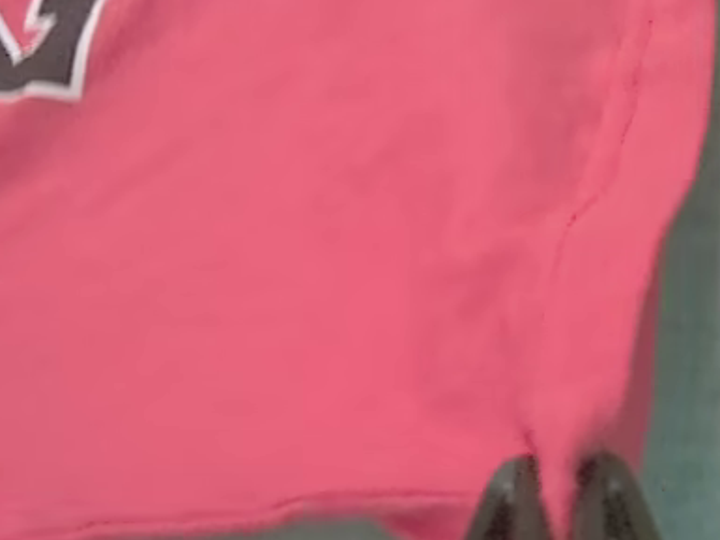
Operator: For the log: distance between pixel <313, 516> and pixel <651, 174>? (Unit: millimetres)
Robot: 87 mm.
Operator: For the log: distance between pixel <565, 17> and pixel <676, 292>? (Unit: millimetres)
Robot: 64 mm.
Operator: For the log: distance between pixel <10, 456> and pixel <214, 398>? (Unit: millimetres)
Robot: 45 mm.
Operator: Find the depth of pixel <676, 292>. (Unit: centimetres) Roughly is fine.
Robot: 18 cm.
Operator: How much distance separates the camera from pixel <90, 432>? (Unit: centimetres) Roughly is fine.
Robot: 19 cm.
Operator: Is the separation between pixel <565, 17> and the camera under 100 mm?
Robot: No.
